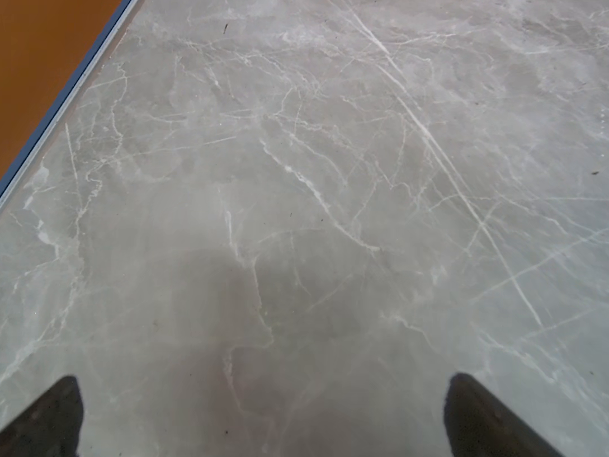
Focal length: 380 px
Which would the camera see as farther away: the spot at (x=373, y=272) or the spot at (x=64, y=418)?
The spot at (x=373, y=272) is deeper.

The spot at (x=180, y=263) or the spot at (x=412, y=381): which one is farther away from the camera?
It would be the spot at (x=180, y=263).

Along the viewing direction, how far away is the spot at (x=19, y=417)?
Depth: 76 millimetres.

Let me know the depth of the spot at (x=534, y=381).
Around 157 millimetres.

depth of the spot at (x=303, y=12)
I'd estimate 242 millimetres.

